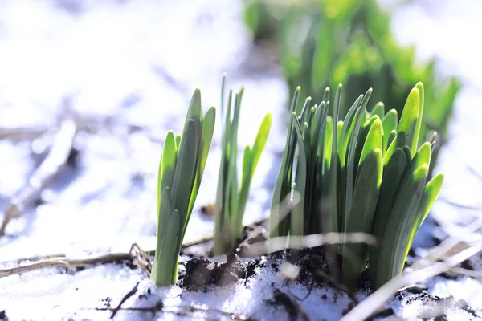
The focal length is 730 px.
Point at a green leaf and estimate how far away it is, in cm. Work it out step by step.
Pixel: (283, 178)
Endpoints: (275, 236), (298, 87)
Span in the image = √((298 − 275)² + (236 − 87)²) = 151 px
Physical span ≈ 8.3 cm
Depth = focal length × physical span ÷ span in the image = 730 × 8.3 ÷ 151 = 40.1 cm
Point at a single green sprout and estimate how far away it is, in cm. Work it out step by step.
Pixel: (180, 187)
Endpoints: (159, 285), (199, 91)
Span in the image = √((199 − 159)² + (285 − 91)²) = 198 px
Physical span ≈ 10.0 cm
Depth = focal length × physical span ÷ span in the image = 730 × 10.0 ÷ 198 = 36.9 cm
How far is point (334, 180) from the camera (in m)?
0.379
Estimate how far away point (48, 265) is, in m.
0.395
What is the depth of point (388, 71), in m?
0.529
